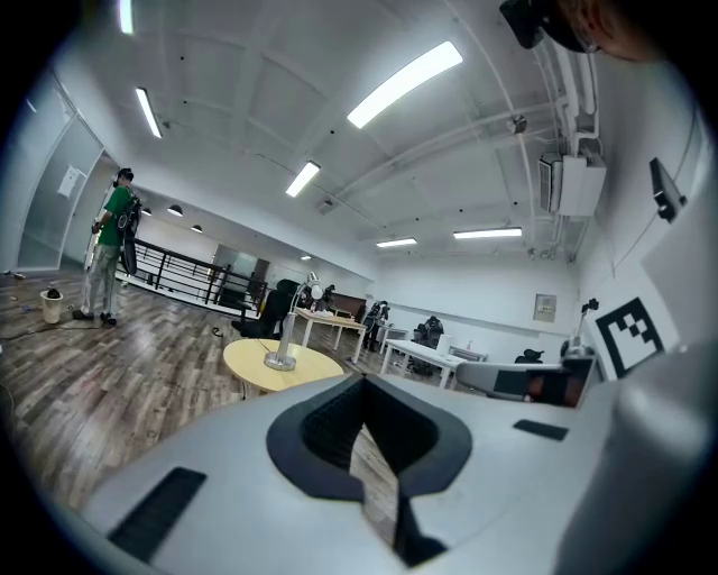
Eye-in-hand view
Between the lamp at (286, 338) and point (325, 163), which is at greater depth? That would be point (325, 163).
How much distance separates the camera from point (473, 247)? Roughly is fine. About 381 centimeters from the camera.
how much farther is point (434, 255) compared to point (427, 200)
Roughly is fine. Around 166 centimeters deeper.
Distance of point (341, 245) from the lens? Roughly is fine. About 533 centimeters.
